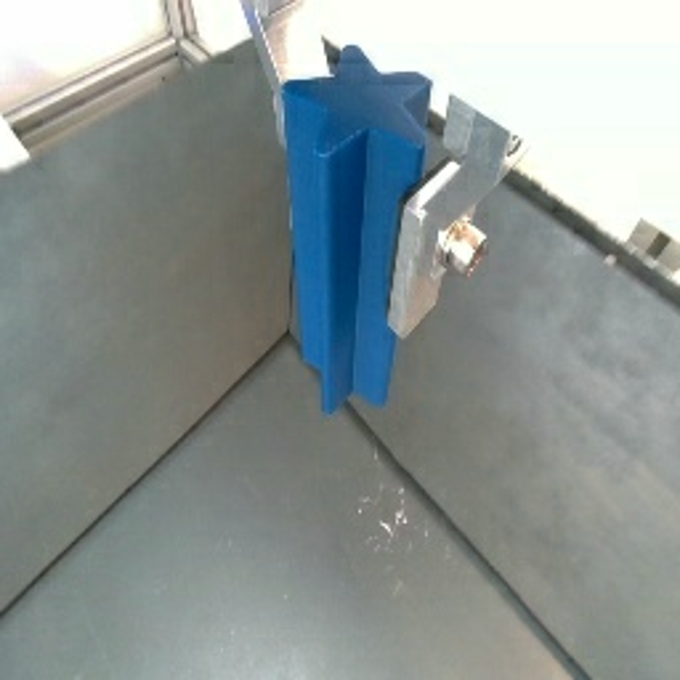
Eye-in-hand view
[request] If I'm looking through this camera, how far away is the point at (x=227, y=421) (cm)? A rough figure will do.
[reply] 40 cm
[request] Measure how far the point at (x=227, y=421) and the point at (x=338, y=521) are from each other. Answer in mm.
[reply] 130 mm
